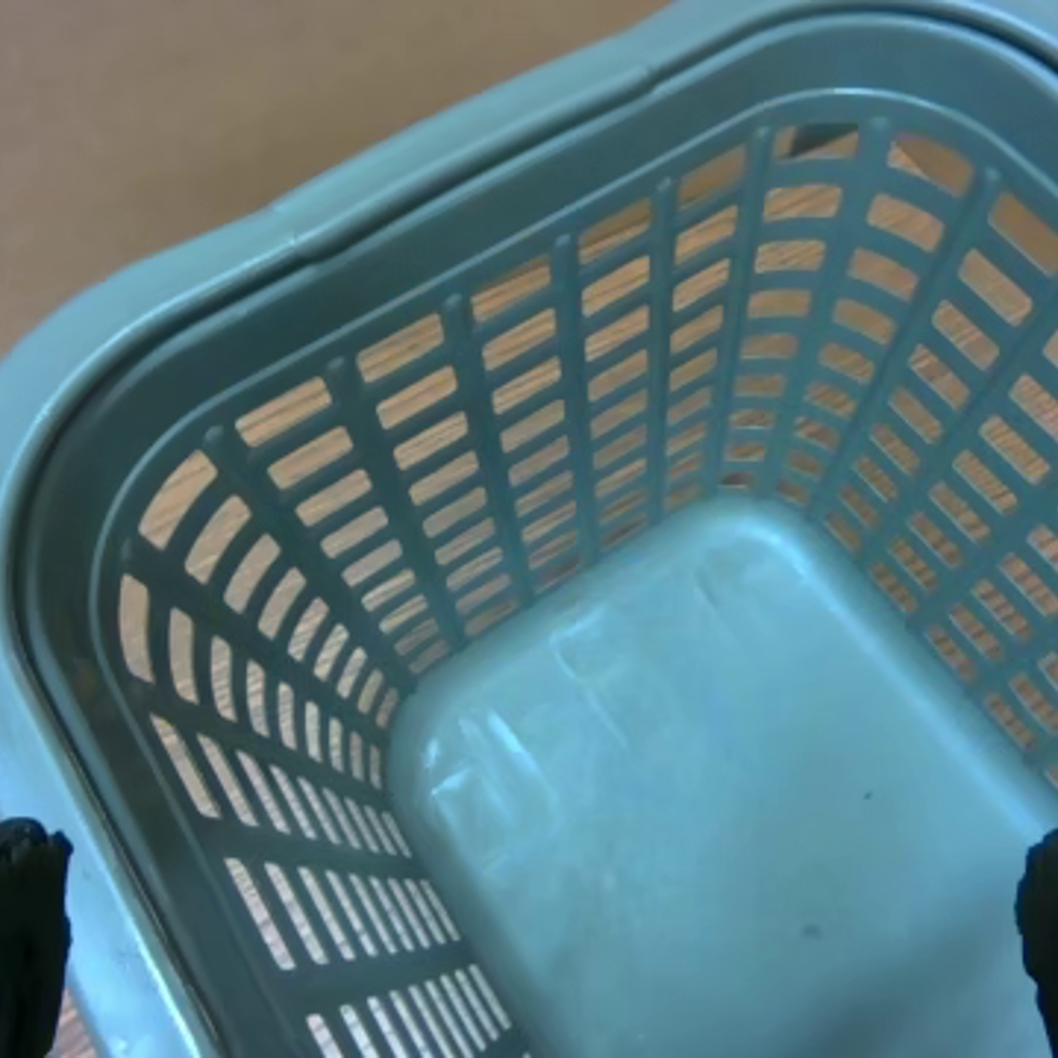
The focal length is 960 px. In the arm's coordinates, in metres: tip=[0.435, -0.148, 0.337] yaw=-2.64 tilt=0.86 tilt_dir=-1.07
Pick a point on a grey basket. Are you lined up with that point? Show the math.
Grey basket: pixel (224, 442)
Where the gripper would land if it went straight down: (573, 938)
Gap right in the image ≈ -0.088 m
Gap up in the image ≈ 0.111 m
Image right, in the arm's axes = (cos(yaw), sin(yaw)) = (cos(-2.64), sin(-2.64)) = (-0.877, -0.481)
Image up, in the arm's axes = (-sin(yaw), cos(yaw)) = (0.481, -0.877)
Move = gap right × image right + gap up × image up = -0.088 × (-0.877, -0.481) + 0.111 × (0.481, -0.877) = (0.131, -0.055) m
New position = tip + move = (0.435, -0.148) + (0.131, -0.055) = (0.566, -0.203) m
Length of the move = √(0.131² + (-0.055)²) = 0.142 m
Lined up (within 0.02 m)? 0.142 ≥ 0.02, so no
